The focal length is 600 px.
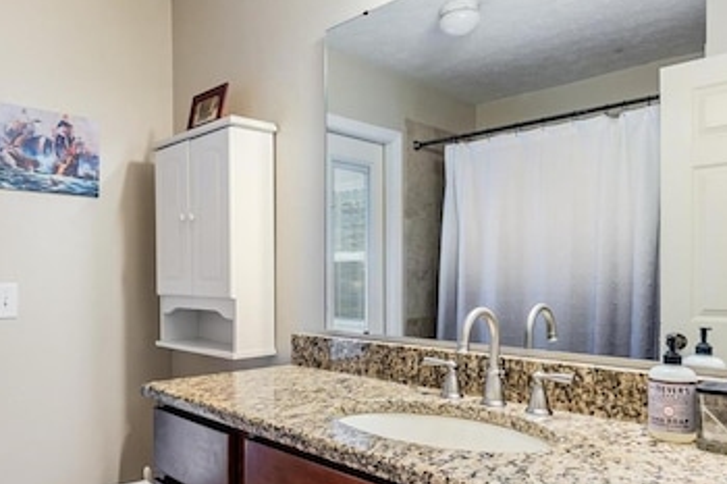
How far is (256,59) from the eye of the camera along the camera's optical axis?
2.12 m

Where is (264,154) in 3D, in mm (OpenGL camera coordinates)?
(-336, 284, -1998)

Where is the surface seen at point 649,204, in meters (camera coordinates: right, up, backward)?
(0.55, 0.07, -1.33)

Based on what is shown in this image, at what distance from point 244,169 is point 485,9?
82 centimetres

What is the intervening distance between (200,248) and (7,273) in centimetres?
70

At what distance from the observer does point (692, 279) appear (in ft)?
4.12

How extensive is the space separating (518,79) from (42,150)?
5.23 feet

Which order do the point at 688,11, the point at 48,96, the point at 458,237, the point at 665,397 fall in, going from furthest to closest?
1. the point at 48,96
2. the point at 458,237
3. the point at 688,11
4. the point at 665,397

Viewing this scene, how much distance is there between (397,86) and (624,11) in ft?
1.84

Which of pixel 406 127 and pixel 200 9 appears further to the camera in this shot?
pixel 200 9

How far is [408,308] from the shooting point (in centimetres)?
167

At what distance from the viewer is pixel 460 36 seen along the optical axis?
1.63 meters

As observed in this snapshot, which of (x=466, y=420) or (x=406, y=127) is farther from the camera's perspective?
(x=406, y=127)

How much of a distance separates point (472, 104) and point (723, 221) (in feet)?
2.01

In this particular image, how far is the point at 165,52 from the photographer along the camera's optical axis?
2474 millimetres

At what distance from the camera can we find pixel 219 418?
4.02ft

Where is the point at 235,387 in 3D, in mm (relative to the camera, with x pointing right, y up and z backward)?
(-325, -367, -1463)

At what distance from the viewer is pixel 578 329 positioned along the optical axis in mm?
1386

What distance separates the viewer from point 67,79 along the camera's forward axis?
2148 millimetres

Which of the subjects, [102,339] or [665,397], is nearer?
[665,397]

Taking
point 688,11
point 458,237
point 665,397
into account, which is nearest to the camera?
point 665,397

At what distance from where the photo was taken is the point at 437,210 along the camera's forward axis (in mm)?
1633

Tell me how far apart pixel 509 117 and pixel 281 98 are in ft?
2.66
